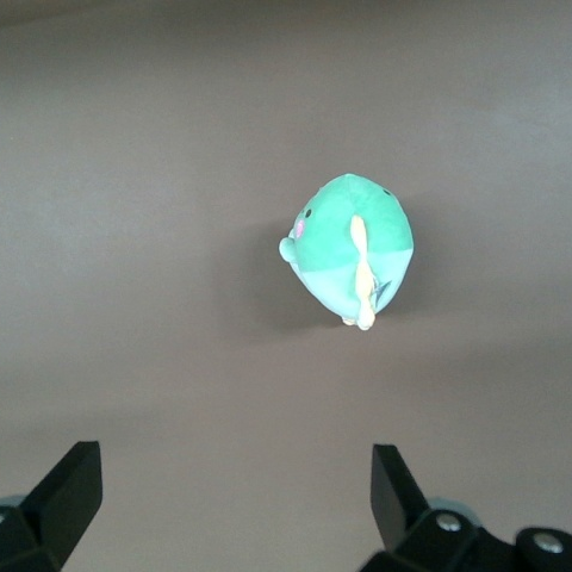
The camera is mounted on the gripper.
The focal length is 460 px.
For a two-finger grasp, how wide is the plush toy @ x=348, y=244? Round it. The plush toy @ x=348, y=244: about 11 centimetres.
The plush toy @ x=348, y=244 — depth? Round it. Somewhere near 37 centimetres.
